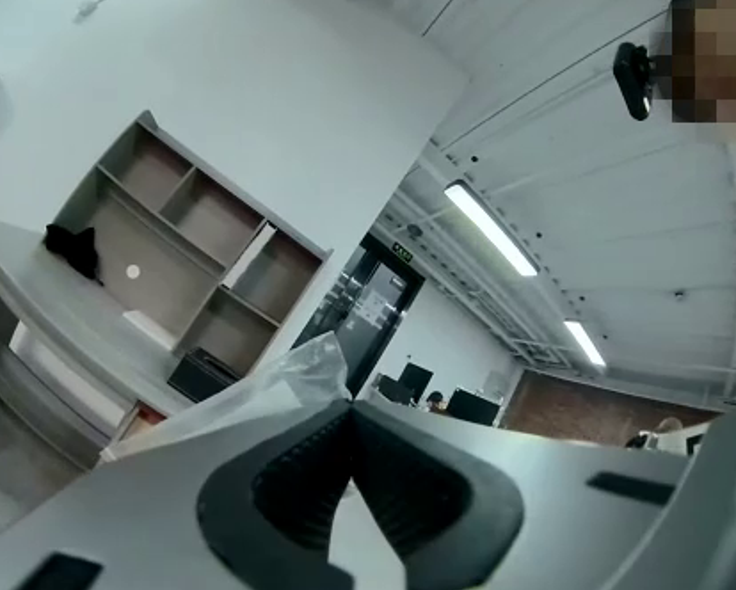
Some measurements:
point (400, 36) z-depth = 123.9 cm
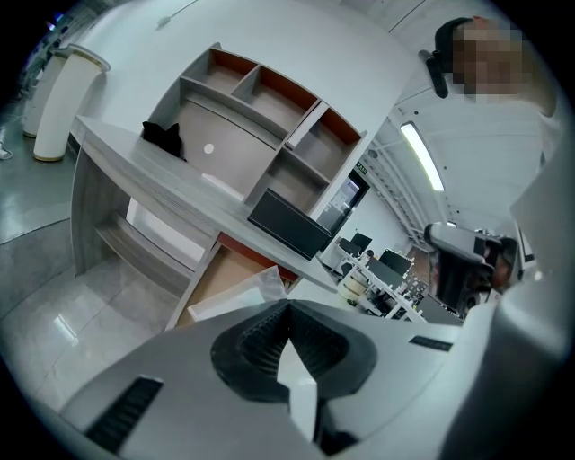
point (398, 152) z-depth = 186.2 cm
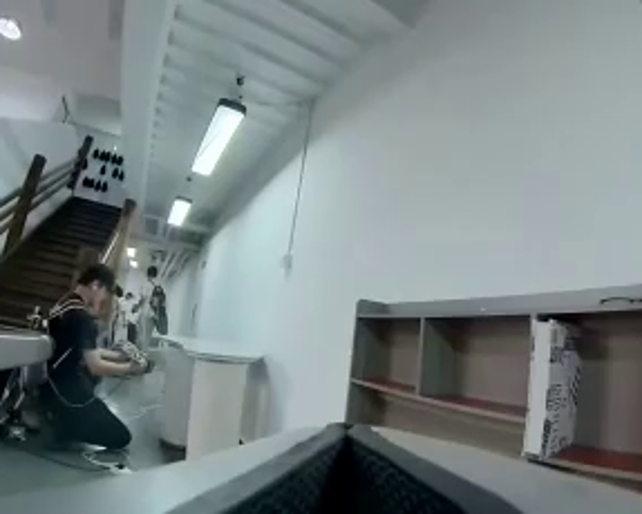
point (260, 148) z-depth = 349.8 cm
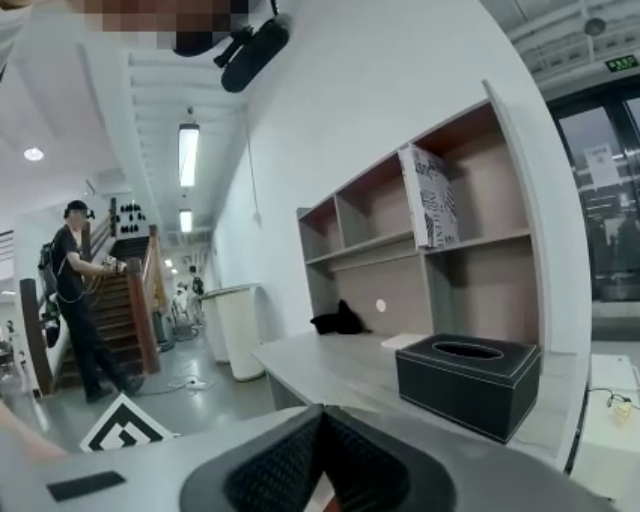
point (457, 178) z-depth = 58.2 cm
